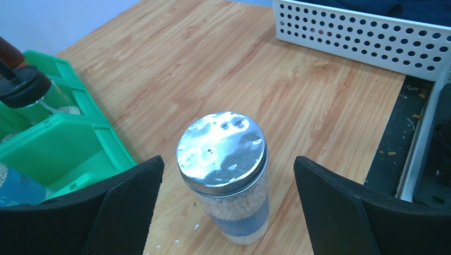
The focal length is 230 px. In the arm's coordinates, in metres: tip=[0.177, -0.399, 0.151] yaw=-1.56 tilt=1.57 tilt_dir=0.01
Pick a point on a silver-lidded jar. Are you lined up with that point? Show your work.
Silver-lidded jar: at (221, 148)
Spot straight below the gripper: (228, 158)
Gap right in the picture ≈ -0.003 m
Gap up in the picture ≈ 0.000 m
Picture right, in the arm's axes = (cos(yaw), sin(yaw)) = (cos(-1.56), sin(-1.56)) = (0.011, -1.000)
Picture up, in the arm's axes = (-sin(yaw), cos(yaw)) = (1.000, 0.011)
Move = gap right × picture right + gap up × picture up = -0.003 × (0.011, -1.000) + 0.000 × (1.000, 0.011) = (0.000, 0.003) m
Goal = tip + move = (0.177, -0.399) + (0.000, 0.003) = (0.177, -0.396) m
Length of the move = √(0.000² + 0.003²) = 0.003 m
Lined up (within 0.02 m)? 0.003 < 0.02, so yes
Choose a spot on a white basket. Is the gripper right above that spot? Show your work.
White basket: at (404, 46)
Spot straight below the gripper: (228, 158)
Gap right in the picture ≈ 0.231 m
Gap up in the picture ≈ 0.218 m
Picture right, in the arm's axes = (cos(yaw), sin(yaw)) = (cos(-1.56), sin(-1.56)) = (0.011, -1.000)
Picture up, in the arm's axes = (-sin(yaw), cos(yaw)) = (1.000, 0.011)
Move = gap right × picture right + gap up × picture up = 0.231 × (0.011, -1.000) + 0.218 × (1.000, 0.011) = (0.221, -0.229) m
Goal = tip + move = (0.177, -0.399) + (0.221, -0.229) = (0.398, -0.628) m
Length of the move = √(0.221² + (-0.229)²) = 0.318 m
Lined up (within 0.02 m)? 0.318 ≥ 0.02, so no
